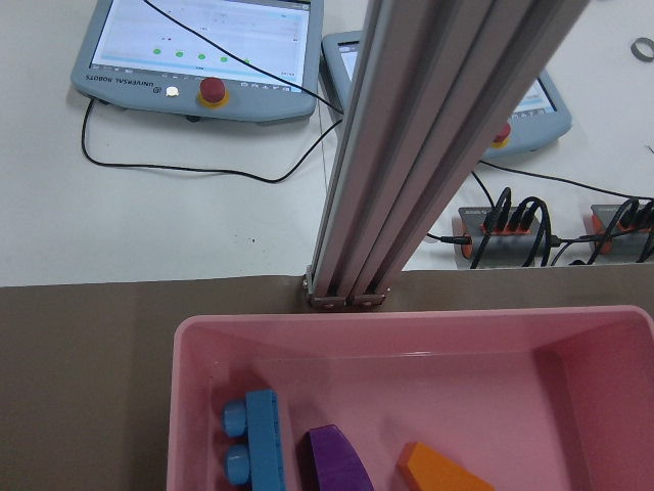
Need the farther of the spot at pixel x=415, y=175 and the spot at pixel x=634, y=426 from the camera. spot at pixel x=634, y=426
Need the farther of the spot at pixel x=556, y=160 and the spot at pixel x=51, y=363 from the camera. spot at pixel x=556, y=160
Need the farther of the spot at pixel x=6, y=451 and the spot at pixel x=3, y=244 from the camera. spot at pixel x=3, y=244
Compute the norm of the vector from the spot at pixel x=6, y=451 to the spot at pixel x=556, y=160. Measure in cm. 67.5
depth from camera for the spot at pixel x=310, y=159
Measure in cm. 60.1
